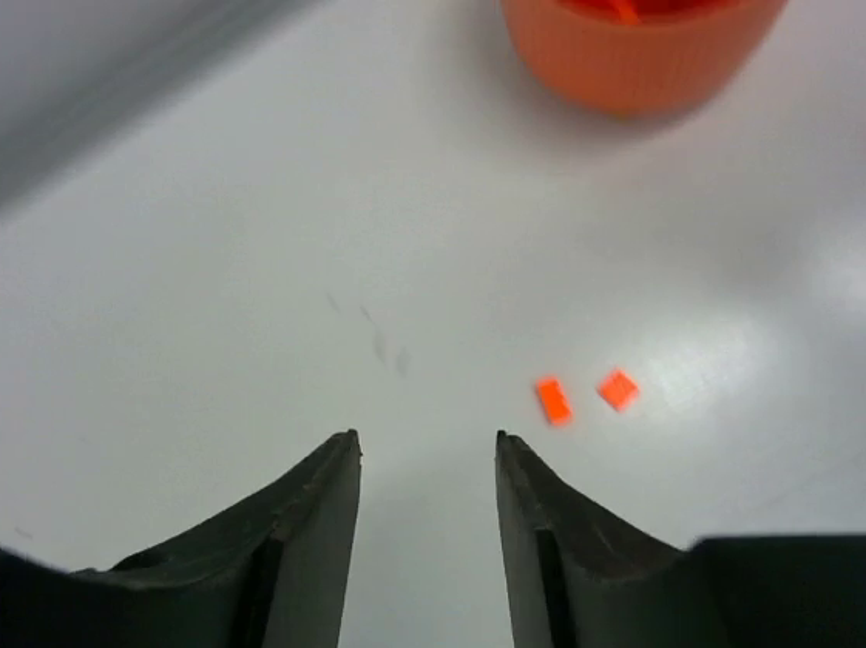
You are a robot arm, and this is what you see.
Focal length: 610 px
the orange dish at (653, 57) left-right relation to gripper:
right
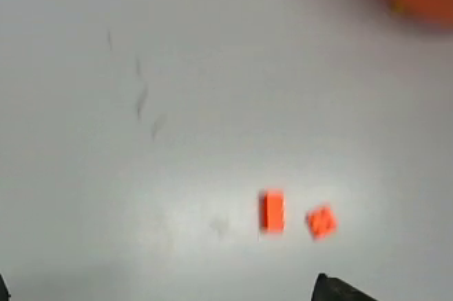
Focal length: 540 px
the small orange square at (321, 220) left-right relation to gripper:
right
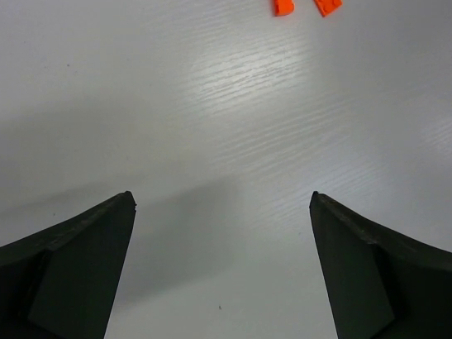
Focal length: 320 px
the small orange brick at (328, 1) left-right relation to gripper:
right
